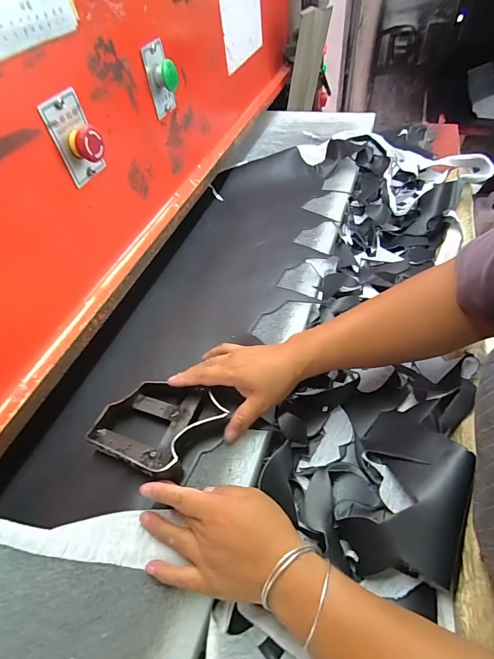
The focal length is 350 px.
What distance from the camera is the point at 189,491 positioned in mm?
332

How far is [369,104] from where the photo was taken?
6.424 ft

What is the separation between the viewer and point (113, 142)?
46.4 centimetres

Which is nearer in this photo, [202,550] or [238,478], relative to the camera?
[202,550]

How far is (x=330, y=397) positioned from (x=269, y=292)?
0.20 meters

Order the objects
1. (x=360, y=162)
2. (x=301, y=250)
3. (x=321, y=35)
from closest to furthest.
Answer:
(x=301, y=250) < (x=360, y=162) < (x=321, y=35)

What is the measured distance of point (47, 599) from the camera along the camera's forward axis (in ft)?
1.06

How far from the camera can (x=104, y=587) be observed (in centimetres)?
32.7

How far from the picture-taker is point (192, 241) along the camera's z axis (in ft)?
2.26

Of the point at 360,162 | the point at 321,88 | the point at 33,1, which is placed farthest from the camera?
the point at 321,88

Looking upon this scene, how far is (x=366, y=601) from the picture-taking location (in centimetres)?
26.1

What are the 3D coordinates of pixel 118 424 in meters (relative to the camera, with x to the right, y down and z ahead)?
(-0.155, 0.115, 0.419)

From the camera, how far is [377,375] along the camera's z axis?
464 millimetres

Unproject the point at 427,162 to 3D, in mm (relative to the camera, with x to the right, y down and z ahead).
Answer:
(391, -361, 753)

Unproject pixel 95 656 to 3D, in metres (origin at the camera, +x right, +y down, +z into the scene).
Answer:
(-0.129, 0.278, 0.296)

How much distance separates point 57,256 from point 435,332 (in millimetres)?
451

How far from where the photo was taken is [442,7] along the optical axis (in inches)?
66.28

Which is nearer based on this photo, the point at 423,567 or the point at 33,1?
the point at 423,567

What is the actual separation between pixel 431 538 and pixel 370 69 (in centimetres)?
222.7

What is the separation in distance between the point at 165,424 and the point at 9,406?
0.17 metres

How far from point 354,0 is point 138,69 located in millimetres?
1746

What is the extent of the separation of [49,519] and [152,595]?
13.7 centimetres

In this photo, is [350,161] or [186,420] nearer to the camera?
[186,420]
